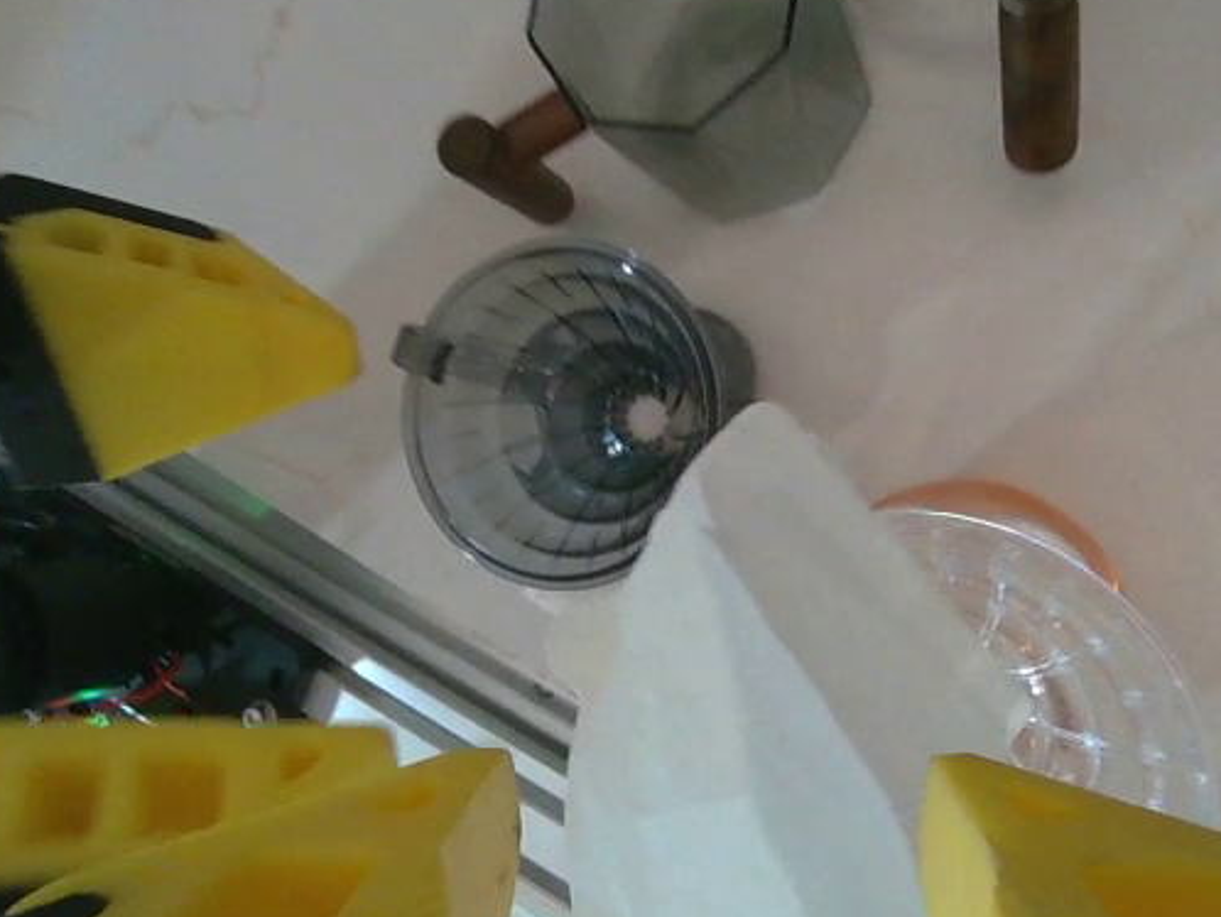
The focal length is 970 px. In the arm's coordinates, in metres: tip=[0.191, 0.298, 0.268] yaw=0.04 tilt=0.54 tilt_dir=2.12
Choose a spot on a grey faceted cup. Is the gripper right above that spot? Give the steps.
Grey faceted cup: at (697, 38)
Spot straight below the gripper: (921, 552)
Gap right in the picture ≈ -0.083 m
Gap up in the picture ≈ 0.190 m
Picture right, in the arm's axes = (cos(yaw), sin(yaw)) = (cos(0.04), sin(0.04)) = (0.999, 0.040)
Picture up, in the arm's axes = (-sin(yaw), cos(yaw)) = (-0.040, 0.999)
Move = gap right * picture right + gap up * picture up = -0.083 * (0.999, 0.040) + 0.190 * (-0.040, 0.999) = (-0.091, 0.186) m
Goal = tip + move = (0.191, 0.298) + (-0.091, 0.186) = (0.100, 0.484) m
Distance to move = sqrt((-0.091)^2 + 0.186^2) = 0.207 m
Lined up (within 0.02 m)? 0.207 >= 0.02, so no
